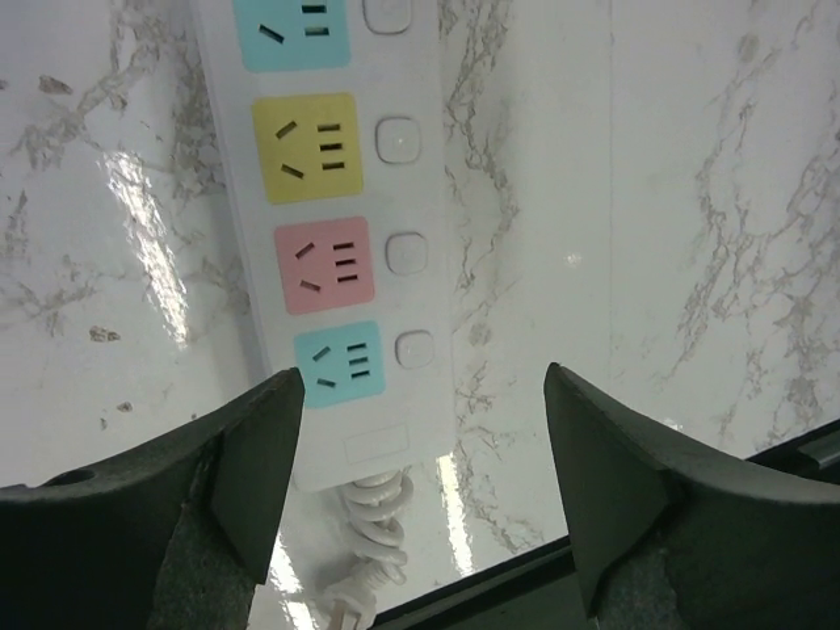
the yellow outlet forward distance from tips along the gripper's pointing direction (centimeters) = 8
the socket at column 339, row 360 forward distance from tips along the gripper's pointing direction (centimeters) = 4
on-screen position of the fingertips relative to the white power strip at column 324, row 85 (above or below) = below
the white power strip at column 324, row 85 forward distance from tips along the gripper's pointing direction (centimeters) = 9
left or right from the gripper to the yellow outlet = left
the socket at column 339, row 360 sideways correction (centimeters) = 3 left
